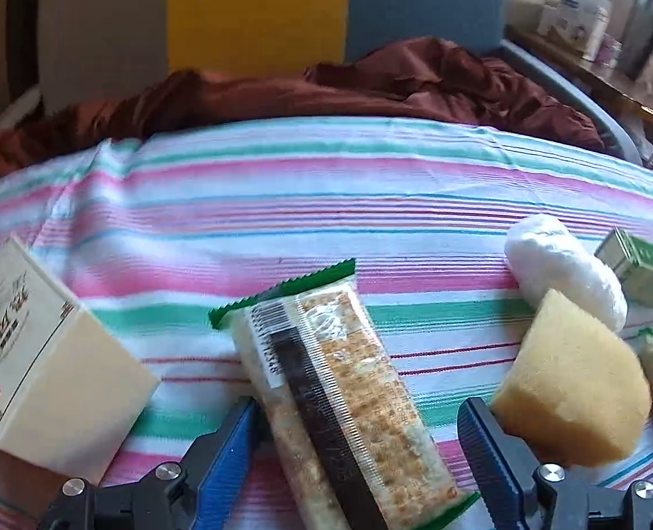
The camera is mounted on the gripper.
what's the real distance the striped bedsheet at [367, 194] to the maroon blanket at [367, 86]
(in centimetres)
roughly 23.7 cm

What's the depth to the maroon blanket at [367, 86] in centimetres?
roughly 37.1 cm

Is the striped bedsheet at [367, 194] nearer to the point the photo was taken from than point [482, 142]?
yes

Find which of point [384, 142] and point [267, 29] lies farther from the camera.
point [267, 29]

Between point [217, 222] and point [322, 28], what's closest to the camera?
point [217, 222]

Tell me how far into the scene point [303, 408] sits, measured from the camera. (in centimetres)
roughly 10.1 cm

How far away from the viewer does point [415, 233] sit in centimetres?
roughly 18.6 cm

